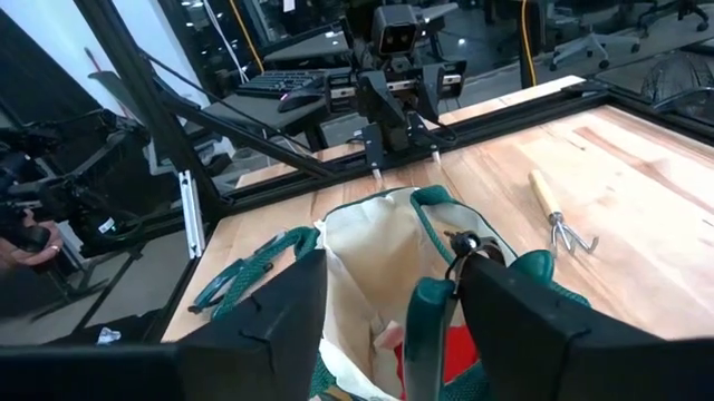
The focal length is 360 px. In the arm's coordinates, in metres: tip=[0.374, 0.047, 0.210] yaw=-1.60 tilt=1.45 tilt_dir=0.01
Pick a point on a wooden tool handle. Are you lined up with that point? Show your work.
Wooden tool handle: pixel (549, 204)
Spot straight below the gripper: below the image
Error right in the image ~ 0.157 m
Error up in the image ~ 0.288 m
Image right, in the arm's axes = (cos(yaw), sin(yaw)) = (cos(-1.60), sin(-1.60)) = (-0.029, -1.000)
Image up, in the arm's axes = (-sin(yaw), cos(yaw)) = (1.000, -0.029)
Move = error right * image right + error up * image up = 0.157 * (-0.029, -1.000) + 0.288 * (1.000, -0.029) = (0.283, -0.165) m
New position = tip + move = (0.374, 0.047) + (0.283, -0.165) = (0.657, -0.118) m
Length of the move = sqrt(0.283**2 + (-0.165)**2) = 0.328 m
Lined up (within 0.02 m)? 0.328 >= 0.02, so no
